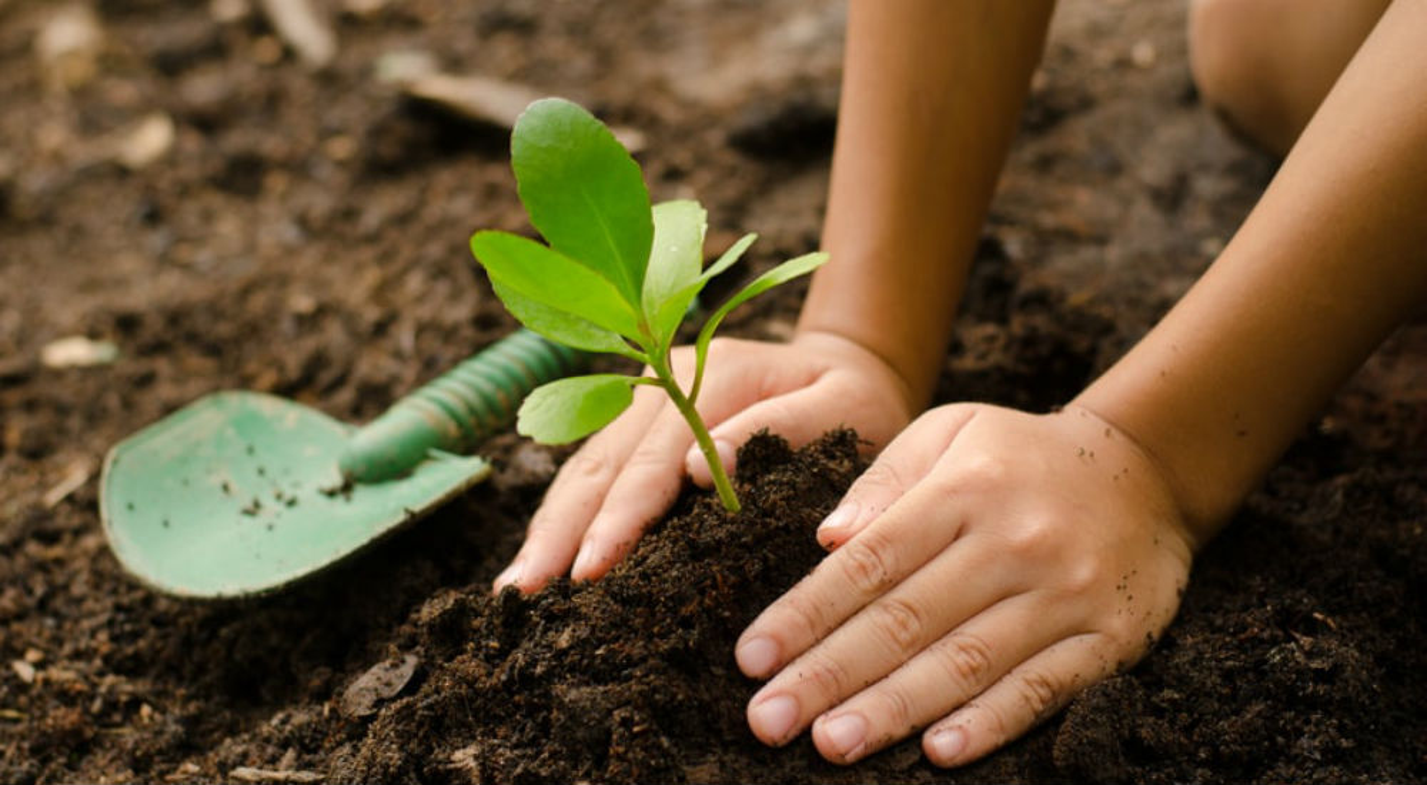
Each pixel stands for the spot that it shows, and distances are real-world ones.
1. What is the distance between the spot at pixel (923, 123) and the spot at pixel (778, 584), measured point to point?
Roughly 0.176m
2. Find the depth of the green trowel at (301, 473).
Roughly 0.610m
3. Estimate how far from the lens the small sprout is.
Roughly 0.451m
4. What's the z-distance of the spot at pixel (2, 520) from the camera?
Roughly 0.649m
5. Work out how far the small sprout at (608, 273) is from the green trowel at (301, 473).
Roughly 0.205m
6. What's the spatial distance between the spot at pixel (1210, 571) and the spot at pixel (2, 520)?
Roughly 0.426m
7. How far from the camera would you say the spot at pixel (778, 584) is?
Roughly 0.499m
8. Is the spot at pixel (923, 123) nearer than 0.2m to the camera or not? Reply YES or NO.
NO
